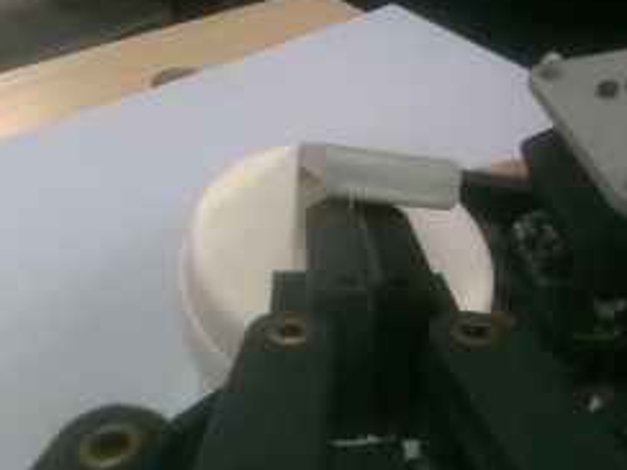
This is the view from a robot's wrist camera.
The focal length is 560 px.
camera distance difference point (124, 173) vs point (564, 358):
16.9 cm.
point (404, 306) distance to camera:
8.1 cm.
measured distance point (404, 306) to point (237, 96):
33.8 cm.
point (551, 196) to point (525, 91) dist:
37.3 cm.
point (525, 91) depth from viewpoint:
47.2 cm.
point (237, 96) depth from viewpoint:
39.4 cm.
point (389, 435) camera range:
8.4 cm.
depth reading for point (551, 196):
13.8 cm.
